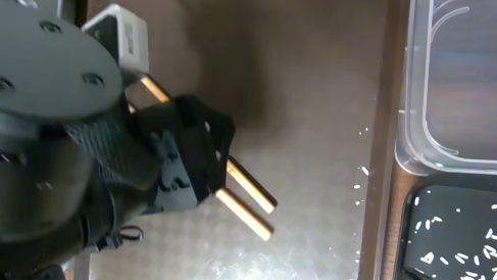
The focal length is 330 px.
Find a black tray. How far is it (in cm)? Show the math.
Location: (449, 192)
Edges: (474, 272), (478, 176)
Span in pixels = √((478 − 474)² + (272 − 176)²) = 96 px
Real span ≈ 6.5 cm
Depth = focal length × real span ÷ span in pixels = 330 × 6.5 ÷ 96 = 22.3 cm
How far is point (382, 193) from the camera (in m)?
0.246
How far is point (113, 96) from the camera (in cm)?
11.1
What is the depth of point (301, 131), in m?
0.270
